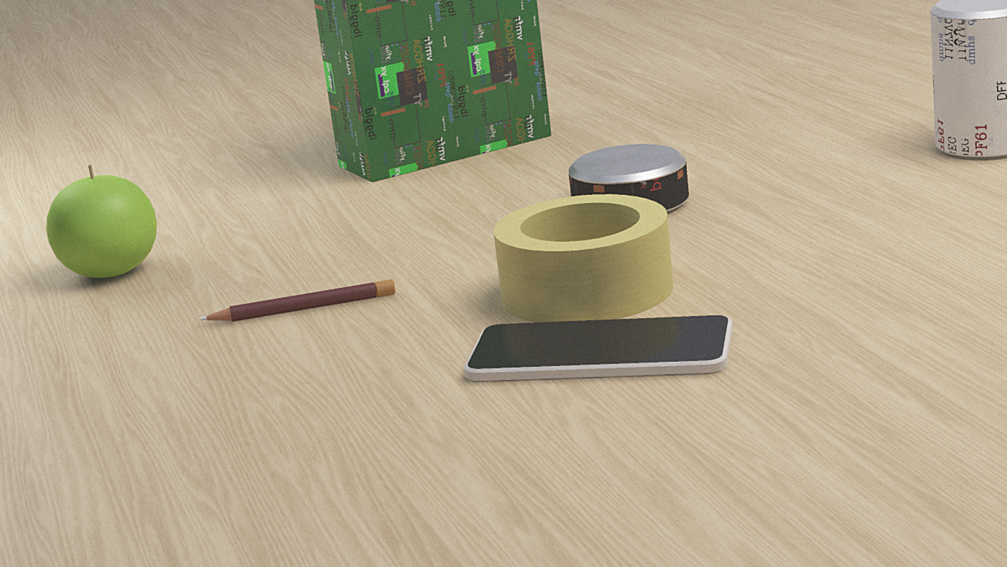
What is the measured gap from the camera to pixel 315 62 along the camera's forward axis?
75.29 inches

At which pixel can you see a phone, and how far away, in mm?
[601, 349], 1058 mm

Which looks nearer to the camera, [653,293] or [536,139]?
[653,293]

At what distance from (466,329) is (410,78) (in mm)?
380

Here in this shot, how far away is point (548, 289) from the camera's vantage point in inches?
44.06

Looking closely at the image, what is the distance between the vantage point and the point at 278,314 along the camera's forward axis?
3.937 feet

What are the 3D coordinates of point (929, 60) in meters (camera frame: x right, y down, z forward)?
(0.379, -0.199, 1.633)

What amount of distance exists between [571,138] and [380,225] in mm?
235

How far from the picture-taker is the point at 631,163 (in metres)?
1.310

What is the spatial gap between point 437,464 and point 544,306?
0.643 ft

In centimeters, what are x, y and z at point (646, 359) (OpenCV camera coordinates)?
(8.1, 4.3, 103.6)

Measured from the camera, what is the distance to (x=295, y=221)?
139.0 centimetres

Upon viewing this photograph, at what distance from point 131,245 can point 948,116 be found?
23.42 inches

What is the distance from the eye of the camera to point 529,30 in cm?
150.1

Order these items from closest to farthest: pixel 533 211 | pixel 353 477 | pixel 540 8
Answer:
1. pixel 353 477
2. pixel 533 211
3. pixel 540 8

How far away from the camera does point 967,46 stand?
4.297ft

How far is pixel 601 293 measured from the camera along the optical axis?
1115 millimetres

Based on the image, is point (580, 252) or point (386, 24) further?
point (386, 24)
